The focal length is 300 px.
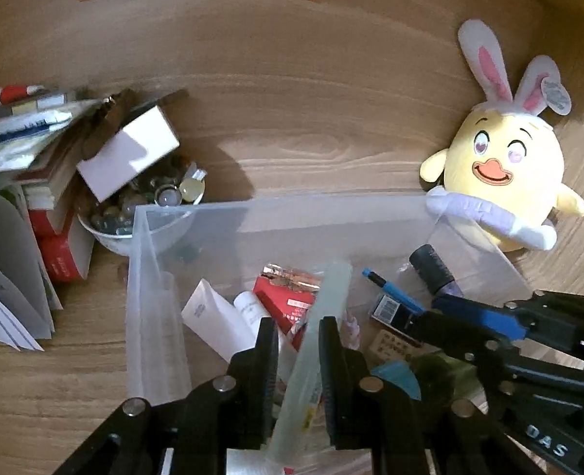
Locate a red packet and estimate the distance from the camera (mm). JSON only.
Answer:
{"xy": [287, 300], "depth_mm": 189}

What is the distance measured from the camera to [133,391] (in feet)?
0.29

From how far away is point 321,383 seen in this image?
117mm

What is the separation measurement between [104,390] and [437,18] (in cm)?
44.4

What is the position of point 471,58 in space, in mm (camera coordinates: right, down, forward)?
(206, -212, 255)

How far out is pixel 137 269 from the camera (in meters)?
0.13

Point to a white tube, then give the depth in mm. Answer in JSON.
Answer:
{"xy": [217, 320], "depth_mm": 176}

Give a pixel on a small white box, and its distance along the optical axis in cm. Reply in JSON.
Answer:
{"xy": [131, 151], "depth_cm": 17.6}

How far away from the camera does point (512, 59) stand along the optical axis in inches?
10.28

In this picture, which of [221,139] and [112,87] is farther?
[221,139]

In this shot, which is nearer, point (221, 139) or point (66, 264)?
point (66, 264)

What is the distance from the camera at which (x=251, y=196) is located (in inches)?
12.66

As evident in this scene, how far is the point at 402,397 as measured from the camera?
6.8 centimetres

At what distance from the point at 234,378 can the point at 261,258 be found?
144 millimetres

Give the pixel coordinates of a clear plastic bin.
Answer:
[292, 209]

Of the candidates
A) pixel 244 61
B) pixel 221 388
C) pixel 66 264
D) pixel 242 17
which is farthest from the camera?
pixel 244 61

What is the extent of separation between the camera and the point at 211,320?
17.7 cm

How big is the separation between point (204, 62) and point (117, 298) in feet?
0.67

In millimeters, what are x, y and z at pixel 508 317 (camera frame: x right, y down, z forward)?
(114, 41, 124)

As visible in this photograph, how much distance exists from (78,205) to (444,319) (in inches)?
9.95

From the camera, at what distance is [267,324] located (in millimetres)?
113

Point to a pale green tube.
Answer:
(315, 355)
